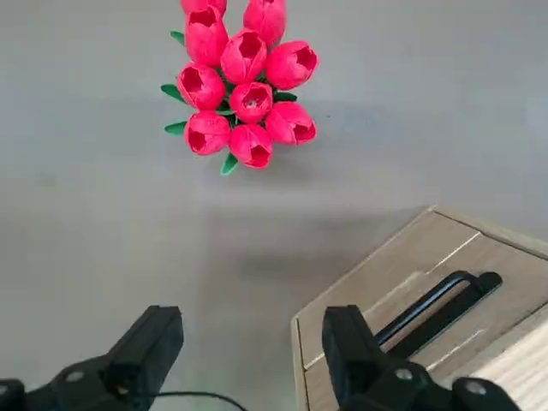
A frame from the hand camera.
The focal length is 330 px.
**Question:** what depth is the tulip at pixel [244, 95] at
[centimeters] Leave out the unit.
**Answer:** 23.9

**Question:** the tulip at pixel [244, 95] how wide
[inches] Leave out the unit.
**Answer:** 1.3

